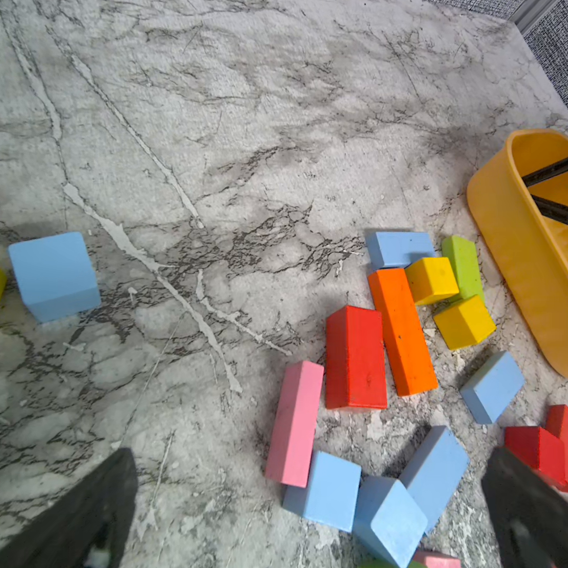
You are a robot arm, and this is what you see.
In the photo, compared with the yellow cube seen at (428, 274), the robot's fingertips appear lower.
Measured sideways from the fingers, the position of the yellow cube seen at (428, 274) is 9.4 cm to the right.
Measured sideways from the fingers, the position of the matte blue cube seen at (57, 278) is 11.4 cm to the left.
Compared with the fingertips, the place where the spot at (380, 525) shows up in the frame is lower.
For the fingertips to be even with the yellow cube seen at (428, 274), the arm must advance 17.4 cm.
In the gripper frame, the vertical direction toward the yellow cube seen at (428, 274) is down.
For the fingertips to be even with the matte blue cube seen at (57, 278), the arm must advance 8.0 cm.
